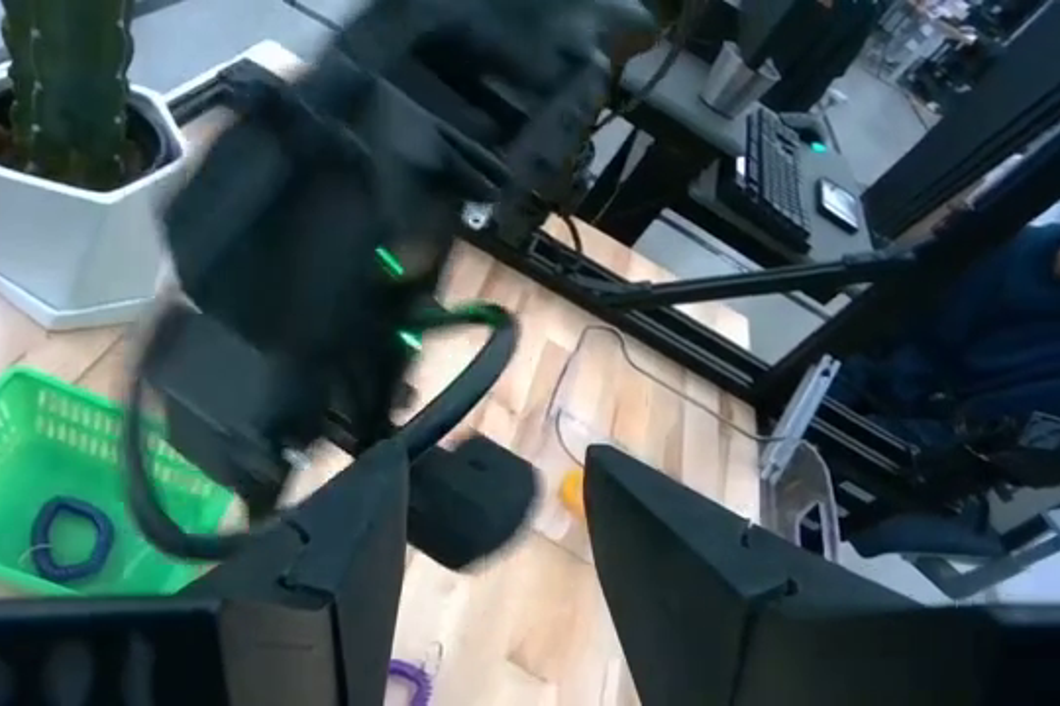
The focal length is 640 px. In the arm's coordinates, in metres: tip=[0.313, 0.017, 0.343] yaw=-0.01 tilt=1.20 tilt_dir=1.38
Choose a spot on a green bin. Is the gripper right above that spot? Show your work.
Green bin: pixel (28, 493)
Where the gripper would land: below the image
Offset right in the image ≈ -0.146 m
Offset up in the image ≈ 0.160 m
Image right, in the arm's axes = (cos(yaw), sin(yaw)) = (cos(-0.01), sin(-0.01)) = (1.000, -0.010)
Image up, in the arm's axes = (-sin(yaw), cos(yaw)) = (0.010, 1.000)
Move = offset right × image right + offset up × image up = -0.146 × (1.000, -0.010) + 0.160 × (0.010, 1.000) = (-0.144, 0.161) m
Target = tip + move = (0.313, 0.017) + (-0.144, 0.161) = (0.169, 0.178) m
Length of the move = √((-0.144)² + 0.161²) = 0.216 m
Lined up (within 0.02 m)? 0.216 ≥ 0.02, so no
